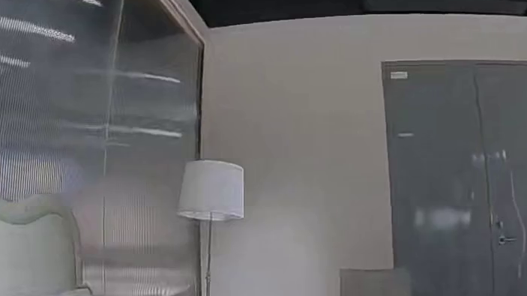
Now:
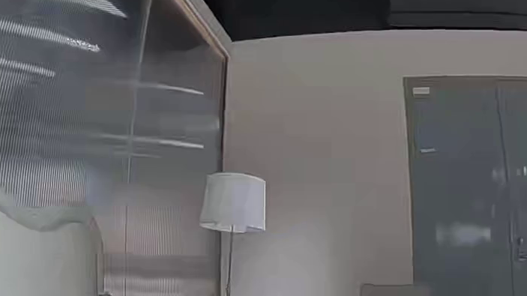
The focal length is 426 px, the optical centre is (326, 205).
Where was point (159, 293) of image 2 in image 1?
[139, 283]
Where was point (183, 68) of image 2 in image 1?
[159, 56]
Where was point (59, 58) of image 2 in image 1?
[33, 49]
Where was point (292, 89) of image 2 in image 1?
[269, 75]
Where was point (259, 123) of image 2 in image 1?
[236, 110]
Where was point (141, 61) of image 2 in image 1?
[116, 49]
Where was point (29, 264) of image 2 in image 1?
[7, 258]
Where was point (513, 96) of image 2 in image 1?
[492, 80]
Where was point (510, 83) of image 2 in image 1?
[489, 67]
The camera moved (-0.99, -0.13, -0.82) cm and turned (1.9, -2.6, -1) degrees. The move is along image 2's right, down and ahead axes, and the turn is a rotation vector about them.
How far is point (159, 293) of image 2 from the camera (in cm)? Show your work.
In image 1: (139, 283)
Lens distortion: too large to triangulate
Estimated depth ~ 211.0 cm
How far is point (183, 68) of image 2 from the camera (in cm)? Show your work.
In image 1: (159, 56)
Lens distortion: too large to triangulate
Estimated depth ~ 250.1 cm
